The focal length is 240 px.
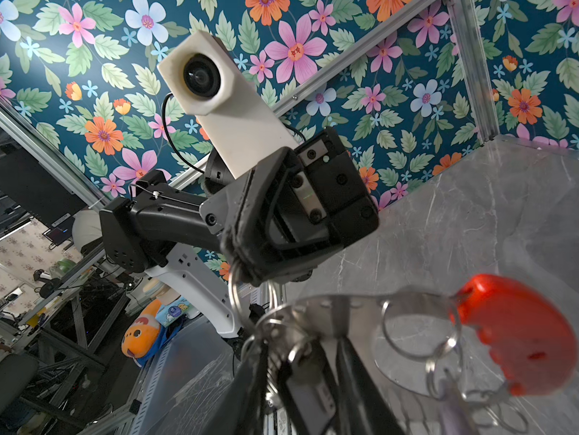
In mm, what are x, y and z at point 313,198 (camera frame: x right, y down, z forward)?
(15, -11, 144)

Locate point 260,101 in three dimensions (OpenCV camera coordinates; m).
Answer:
(-0.018, -0.069, 0.153)

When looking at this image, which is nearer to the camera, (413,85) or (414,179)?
(413,85)

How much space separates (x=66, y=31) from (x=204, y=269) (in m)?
0.585

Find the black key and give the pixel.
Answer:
(306,392)

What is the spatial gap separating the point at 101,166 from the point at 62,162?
82 millimetres

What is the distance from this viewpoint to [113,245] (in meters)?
0.333

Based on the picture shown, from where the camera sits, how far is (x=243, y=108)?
153 mm

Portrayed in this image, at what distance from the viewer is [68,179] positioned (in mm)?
654

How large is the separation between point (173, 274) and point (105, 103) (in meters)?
0.486

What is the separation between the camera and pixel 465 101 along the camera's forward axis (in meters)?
0.659

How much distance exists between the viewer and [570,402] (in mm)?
271

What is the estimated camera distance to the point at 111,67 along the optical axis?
1.892ft

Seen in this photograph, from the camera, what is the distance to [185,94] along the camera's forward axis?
5.40 inches

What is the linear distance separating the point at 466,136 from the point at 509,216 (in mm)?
344

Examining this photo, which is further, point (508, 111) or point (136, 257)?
point (508, 111)

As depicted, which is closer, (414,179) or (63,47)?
(63,47)

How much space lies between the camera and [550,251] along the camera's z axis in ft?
1.258
